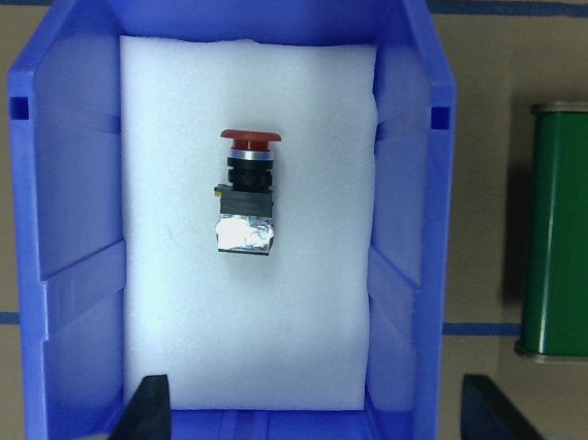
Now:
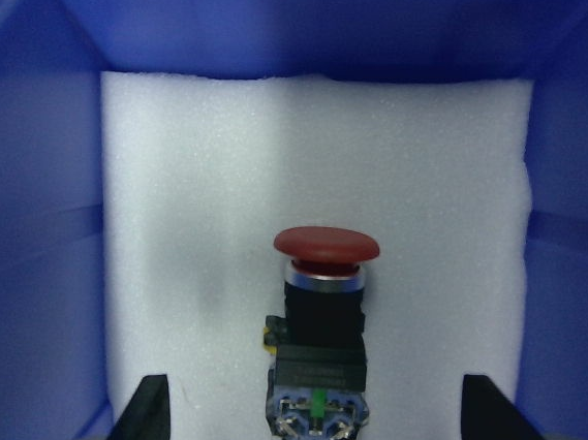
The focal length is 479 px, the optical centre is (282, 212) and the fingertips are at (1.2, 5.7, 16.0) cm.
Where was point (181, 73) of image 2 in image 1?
[167, 38]
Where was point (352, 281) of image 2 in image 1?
[265, 154]
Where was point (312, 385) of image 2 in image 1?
[241, 213]
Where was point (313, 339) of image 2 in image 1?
[242, 188]
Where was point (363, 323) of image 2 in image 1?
[271, 181]
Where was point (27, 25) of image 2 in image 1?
[84, 7]
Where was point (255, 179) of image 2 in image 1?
[212, 102]
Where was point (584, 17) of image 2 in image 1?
[391, 8]
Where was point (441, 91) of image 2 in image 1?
[323, 51]
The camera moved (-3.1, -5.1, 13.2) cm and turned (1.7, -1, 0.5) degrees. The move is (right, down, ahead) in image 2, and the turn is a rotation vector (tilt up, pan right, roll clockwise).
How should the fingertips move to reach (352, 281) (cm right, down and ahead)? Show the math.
Match in image 1: (265, 154)
Lens distortion: small
With the camera's turn undone = (265, 154) rotated by (-1.7, 1, -0.5) degrees = (273, 169)
Parallax in y = 169 - 281 = -112 px
Pixels from centre = 169 - 212 = -43 px
Depth = (focal length * move down - pixels from centre * move ahead) / parallax = (479 * (-5.1) - (-43) * 13.2) / (-112) = (-2442.9 - (-567.6)) / (-112) = -1875.3 / (-112) = 16.7 cm
Right of the camera = (x - centre x) * depth / focal length = (352 - 282) * 16.7 / 479 = 2.4 cm
Down from the camera = (y - centre y) * depth / focal length = (281 - 212) * 16.7 / 479 = 2.4 cm
Offset = (right, down, depth) - fingertips = (2.4, 2.4, 16.7) - (1.2, 5.7, 16.0) = (1.2, -3.3, 0.7) cm
Between the fingers? no
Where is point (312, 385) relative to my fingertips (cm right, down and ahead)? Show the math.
Match in image 1: (241, 213)
Lens distortion: small
With the camera's turn undone = (241, 213) rotated by (-1.7, 1, -0.5) degrees = (249, 228)
Parallax in y = 228 - 385 = -157 px
Pixels from centre = 228 - 212 = 16 px
Depth = (focal length * move down - pixels from centre * move ahead) / parallax = (479 * (-5.1) - 16 * 13.2) / (-157) = (-2442.9 - 211.2) / (-157) = -2654.1 / (-157) = 16.9 cm
Right of the camera = (x - centre x) * depth / focal length = (312 - 282) * 16.9 / 479 = 1.1 cm
Down from the camera = (y - centre y) * depth / focal length = (385 - 212) * 16.9 / 479 = 6.1 cm
Offset = (right, down, depth) - fingertips = (1.1, 6.1, 16.9) - (1.2, 5.7, 16.0) = (-0.1, 0.4, 0.9) cm
Between the fingers? maybe
